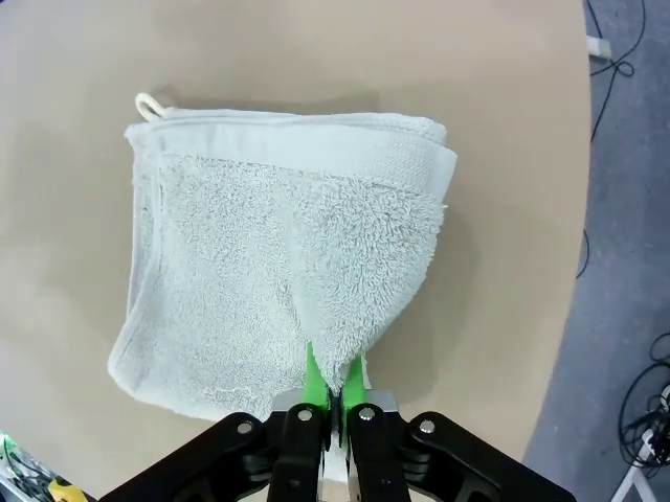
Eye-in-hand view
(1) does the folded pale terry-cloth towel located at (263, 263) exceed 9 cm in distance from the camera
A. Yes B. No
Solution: A
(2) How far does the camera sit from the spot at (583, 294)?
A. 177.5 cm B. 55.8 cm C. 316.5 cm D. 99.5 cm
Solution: D
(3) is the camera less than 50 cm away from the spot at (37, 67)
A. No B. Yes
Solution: B
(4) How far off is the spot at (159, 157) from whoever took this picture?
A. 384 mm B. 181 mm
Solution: B
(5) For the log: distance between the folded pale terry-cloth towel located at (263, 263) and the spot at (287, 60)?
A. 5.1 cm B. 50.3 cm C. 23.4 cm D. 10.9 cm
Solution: D
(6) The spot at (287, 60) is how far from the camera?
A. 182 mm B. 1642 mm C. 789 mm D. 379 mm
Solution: A
